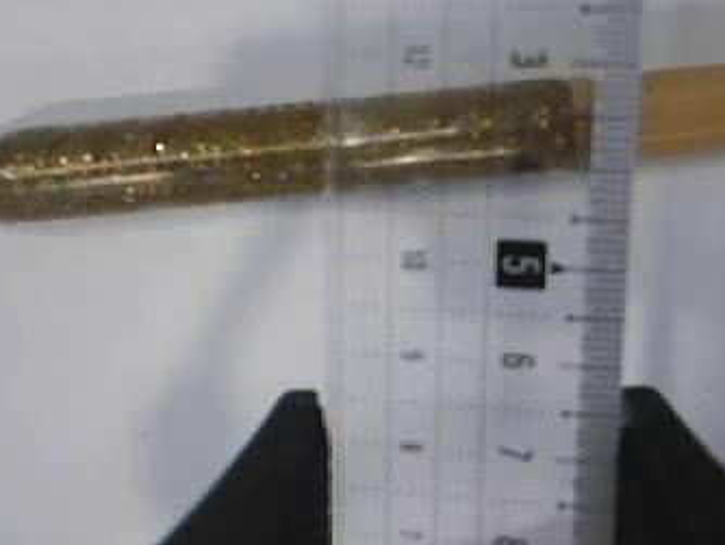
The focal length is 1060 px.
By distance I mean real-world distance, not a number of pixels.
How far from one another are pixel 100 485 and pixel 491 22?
11.5cm

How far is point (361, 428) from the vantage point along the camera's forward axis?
11.3cm

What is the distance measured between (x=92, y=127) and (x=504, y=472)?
0.08 m

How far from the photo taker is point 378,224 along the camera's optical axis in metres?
0.11

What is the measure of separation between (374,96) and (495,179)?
14mm

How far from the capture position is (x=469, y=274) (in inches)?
4.17

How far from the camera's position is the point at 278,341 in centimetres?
17.2

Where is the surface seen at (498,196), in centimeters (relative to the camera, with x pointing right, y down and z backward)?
(1.3, -0.7, -10.3)

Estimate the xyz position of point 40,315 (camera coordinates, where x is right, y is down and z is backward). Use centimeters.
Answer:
(-5.0, 0.6, -17.4)

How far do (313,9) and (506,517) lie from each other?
3.20 inches

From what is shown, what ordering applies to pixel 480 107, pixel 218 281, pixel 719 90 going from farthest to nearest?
pixel 218 281 → pixel 719 90 → pixel 480 107

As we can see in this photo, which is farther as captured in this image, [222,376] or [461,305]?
[222,376]

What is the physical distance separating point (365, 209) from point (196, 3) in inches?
2.62

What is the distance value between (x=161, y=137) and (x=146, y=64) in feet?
0.05

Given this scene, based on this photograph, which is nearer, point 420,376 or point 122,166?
point 420,376

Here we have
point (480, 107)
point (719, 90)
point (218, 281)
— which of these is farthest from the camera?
point (218, 281)

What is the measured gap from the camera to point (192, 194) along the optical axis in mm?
157

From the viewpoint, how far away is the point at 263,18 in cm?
15.8

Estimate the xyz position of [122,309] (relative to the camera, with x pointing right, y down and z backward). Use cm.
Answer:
(-3.7, 0.6, -17.3)

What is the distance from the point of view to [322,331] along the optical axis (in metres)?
0.17

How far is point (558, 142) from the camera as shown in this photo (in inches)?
3.95

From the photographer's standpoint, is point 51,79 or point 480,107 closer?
point 480,107

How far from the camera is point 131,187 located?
0.514 ft
